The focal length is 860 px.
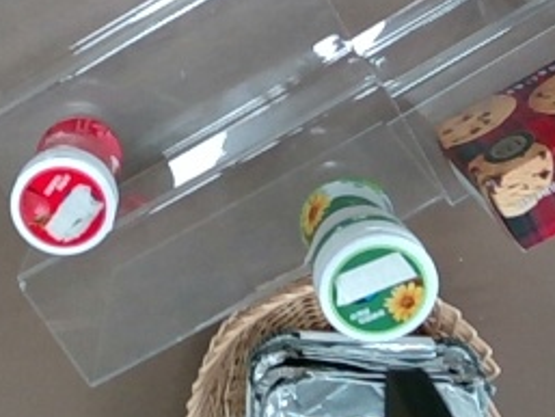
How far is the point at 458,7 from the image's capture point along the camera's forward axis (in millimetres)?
567

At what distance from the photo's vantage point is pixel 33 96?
1.709ft

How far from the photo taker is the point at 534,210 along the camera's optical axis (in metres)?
0.40

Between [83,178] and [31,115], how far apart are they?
145mm

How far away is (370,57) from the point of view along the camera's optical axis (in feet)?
1.88

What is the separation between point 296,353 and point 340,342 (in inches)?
1.13

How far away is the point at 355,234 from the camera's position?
0.36 m

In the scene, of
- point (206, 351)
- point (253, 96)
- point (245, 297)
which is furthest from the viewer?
point (206, 351)

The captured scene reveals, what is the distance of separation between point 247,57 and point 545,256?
0.844ft

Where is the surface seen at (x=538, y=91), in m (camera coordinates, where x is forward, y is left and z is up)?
(0.465, -0.138, 0.063)

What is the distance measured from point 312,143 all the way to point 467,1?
15.5 centimetres

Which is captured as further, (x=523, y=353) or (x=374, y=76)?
(x=523, y=353)

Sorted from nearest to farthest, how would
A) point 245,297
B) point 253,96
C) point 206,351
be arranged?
point 245,297 → point 253,96 → point 206,351

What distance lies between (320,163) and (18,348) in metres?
0.30

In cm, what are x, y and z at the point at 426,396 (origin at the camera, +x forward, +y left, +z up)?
(13.5, -2.2, -2.7)

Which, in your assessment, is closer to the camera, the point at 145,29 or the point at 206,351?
the point at 145,29

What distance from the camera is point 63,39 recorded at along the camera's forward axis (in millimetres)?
545

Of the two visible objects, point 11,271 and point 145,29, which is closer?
point 145,29

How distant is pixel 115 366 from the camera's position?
0.50 m

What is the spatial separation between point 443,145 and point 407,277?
0.494ft

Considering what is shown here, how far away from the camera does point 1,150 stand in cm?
51.9

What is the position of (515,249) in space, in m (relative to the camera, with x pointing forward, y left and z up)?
(0.628, -0.165, -0.027)

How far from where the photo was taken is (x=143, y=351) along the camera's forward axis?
504 mm
